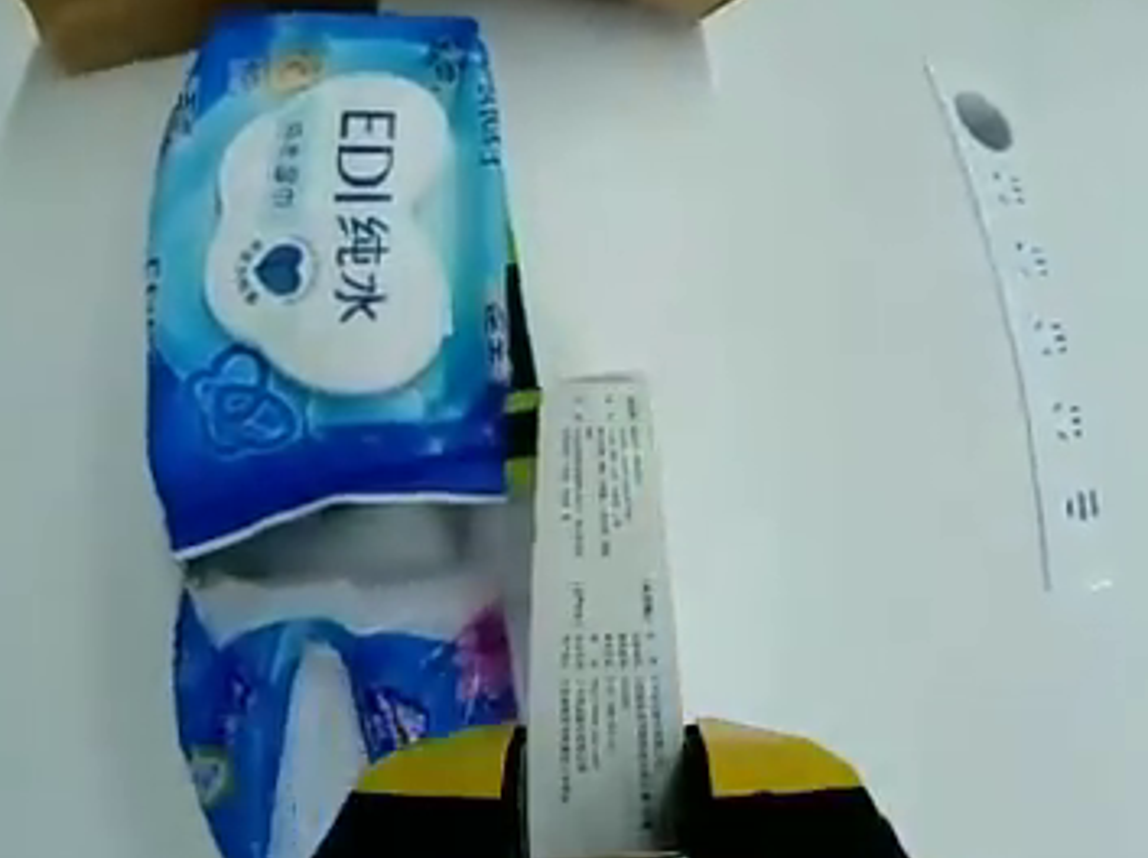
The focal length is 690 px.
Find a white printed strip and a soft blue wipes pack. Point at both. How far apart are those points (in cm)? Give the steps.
White printed strip: at (609, 635), depth: about 12.1 cm
Soft blue wipes pack: at (330, 277), depth: about 18.0 cm
Difference in the image plane: about 11.3 cm
Depth difference = 18.0 - 12.1 = 5.9 cm
Distance = sqrt(difference in the image plane^2 + depth difference^2) = sqrt(11.3^2 + 5.9^2) = 12.7 cm
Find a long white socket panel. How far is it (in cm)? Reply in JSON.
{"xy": [1032, 326], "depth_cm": 28.5}
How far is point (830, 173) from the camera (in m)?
0.275
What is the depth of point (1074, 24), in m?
0.377
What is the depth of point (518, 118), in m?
0.249
